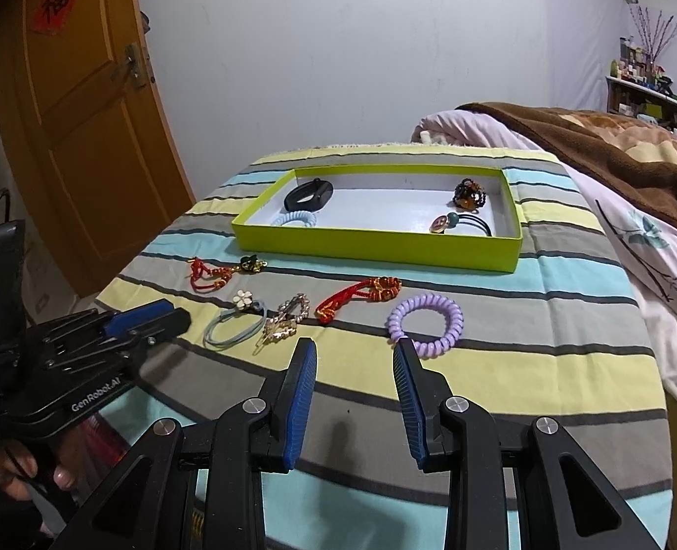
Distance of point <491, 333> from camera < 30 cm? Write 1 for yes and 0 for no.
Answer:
1
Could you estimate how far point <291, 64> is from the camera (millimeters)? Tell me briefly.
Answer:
Seen from the camera, point <291, 64> lies at a depth of 1096 mm.
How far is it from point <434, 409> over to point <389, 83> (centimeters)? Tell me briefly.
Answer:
As the crow flies, point <434, 409> to point <389, 83> is 147.3 cm.
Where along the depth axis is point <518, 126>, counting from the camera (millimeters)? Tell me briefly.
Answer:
Point <518, 126> has a depth from the camera of 554 mm.
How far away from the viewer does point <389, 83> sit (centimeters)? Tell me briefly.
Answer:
The camera is separated from point <389, 83> by 120.1 cm.
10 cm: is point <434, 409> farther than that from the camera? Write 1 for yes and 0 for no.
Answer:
0
